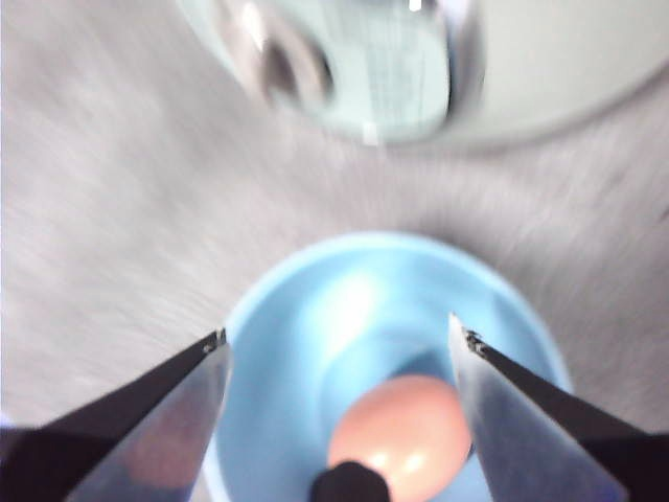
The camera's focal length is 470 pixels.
is the brown egg seen at (x=400, y=436) further away than 30 cm from cam
Reply YES or NO.
Answer: NO
What distance is point (x=432, y=81) from the camera at?
Answer: approx. 14.2 cm
What distance separates point (x=285, y=201) from the camera?
Answer: approx. 23.7 cm
Is point (x=625, y=107) more than 50 cm from where the picture was taken? Reply YES or NO.
Answer: NO
